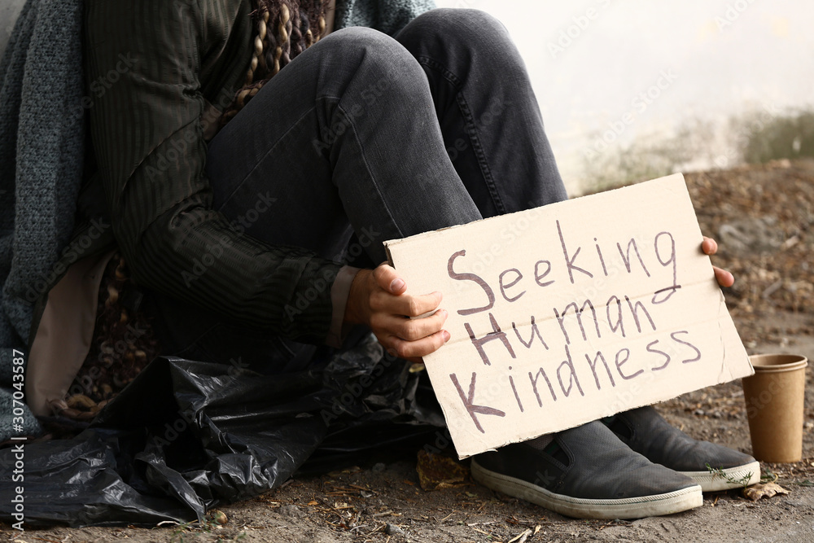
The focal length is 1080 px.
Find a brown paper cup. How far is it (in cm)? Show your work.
Position in the image: (776, 406)
Endpoints: (776, 354), (776, 461)
Span in the image = 461 - 354 = 107 px
True span ≈ 12.2 cm
Distance = focal length * true span / span in the image = 1080 * 12.2 / 107 = 123.1 cm
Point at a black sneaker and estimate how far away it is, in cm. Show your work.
Position in the image: (587, 476)
Endpoints: (473, 460), (701, 494)
Span in the image = sqrt((701 - 473)^2 + (494 - 460)^2) = 231 px
True span ≈ 24.0 cm
Distance = focal length * true span / span in the image = 1080 * 24.0 / 231 = 112.2 cm
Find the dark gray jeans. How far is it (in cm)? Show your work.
Position in the image: (372, 159)
Endpoints: (150, 312), (518, 54)
Span in the image = sqrt((518 - 150)^2 + (312 - 54)^2) = 449 px
True span ≈ 49.2 cm
Distance = focal length * true span / span in the image = 1080 * 49.2 / 449 = 118.3 cm
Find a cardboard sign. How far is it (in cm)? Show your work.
Position in the image: (571, 314)
Endpoints: (425, 356), (715, 285)
Span in the image = sqrt((715 - 425)^2 + (356 - 285)^2) = 299 px
True span ≈ 32.1 cm
Distance = focal length * true span / span in the image = 1080 * 32.1 / 299 = 115.9 cm
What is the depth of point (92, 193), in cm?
120.1
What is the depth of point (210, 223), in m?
1.14
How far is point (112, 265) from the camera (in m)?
1.19
